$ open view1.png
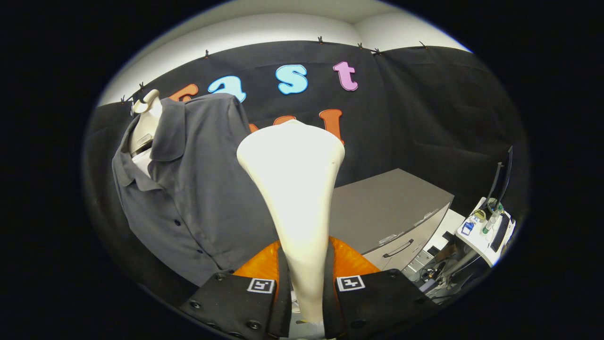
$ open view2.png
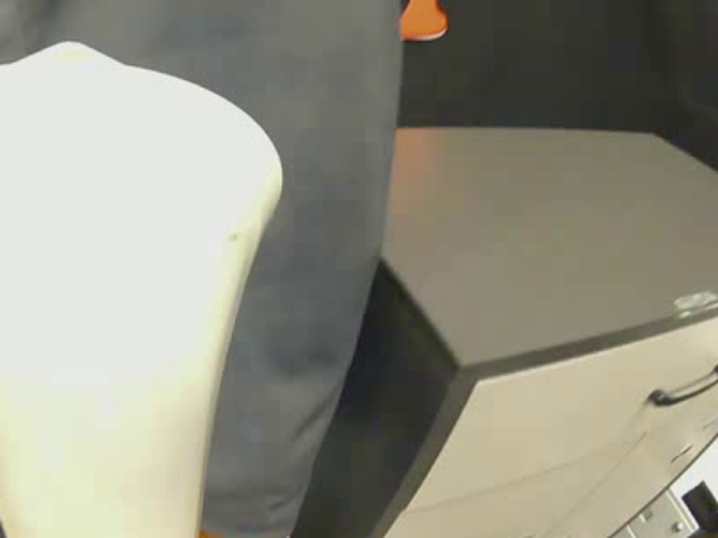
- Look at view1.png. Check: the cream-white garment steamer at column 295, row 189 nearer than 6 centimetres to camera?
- No
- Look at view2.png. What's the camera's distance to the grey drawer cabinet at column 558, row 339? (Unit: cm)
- ~32.5 centimetres
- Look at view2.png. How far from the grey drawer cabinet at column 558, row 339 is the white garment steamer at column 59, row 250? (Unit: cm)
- ~29.1 centimetres
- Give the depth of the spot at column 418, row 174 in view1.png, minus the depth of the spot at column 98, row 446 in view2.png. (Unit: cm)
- 101.5 centimetres
